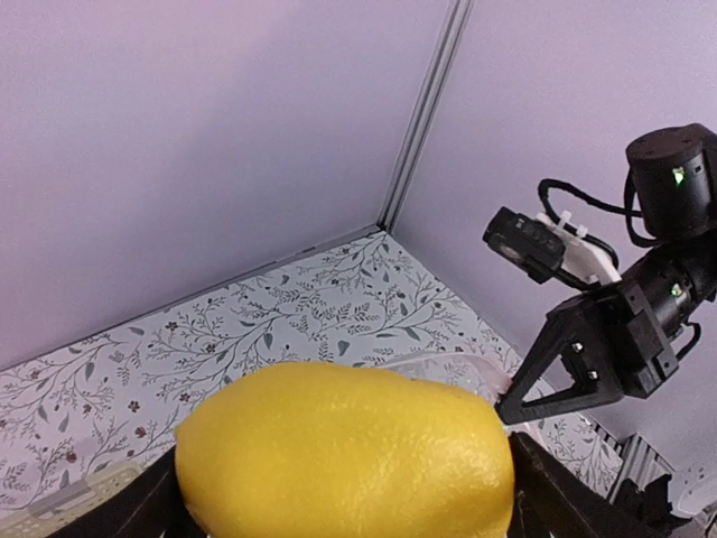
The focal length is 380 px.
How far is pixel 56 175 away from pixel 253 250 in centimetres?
37.0

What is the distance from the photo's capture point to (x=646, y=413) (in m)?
0.56

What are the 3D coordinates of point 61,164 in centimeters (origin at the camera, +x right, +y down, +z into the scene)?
(-33.1, -11.2, 33.2)

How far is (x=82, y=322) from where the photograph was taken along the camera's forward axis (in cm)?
47.5

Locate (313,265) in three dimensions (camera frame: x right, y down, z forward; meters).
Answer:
(-0.079, 0.002, 0.719)

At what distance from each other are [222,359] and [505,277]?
21.16 inches

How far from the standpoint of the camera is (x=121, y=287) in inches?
19.60

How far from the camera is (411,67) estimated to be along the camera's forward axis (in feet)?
2.04

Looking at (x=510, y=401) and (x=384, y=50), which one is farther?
(x=384, y=50)

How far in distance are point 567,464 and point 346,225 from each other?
2.080 ft

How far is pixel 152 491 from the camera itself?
6.2 centimetres

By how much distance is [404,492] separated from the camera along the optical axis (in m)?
0.06

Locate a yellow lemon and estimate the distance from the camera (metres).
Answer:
[347, 454], 0.064 metres

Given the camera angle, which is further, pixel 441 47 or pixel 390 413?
pixel 441 47

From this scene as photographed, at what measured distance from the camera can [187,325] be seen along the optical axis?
0.55 metres

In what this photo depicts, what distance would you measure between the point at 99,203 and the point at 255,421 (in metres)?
0.46

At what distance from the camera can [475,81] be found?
62.2 centimetres
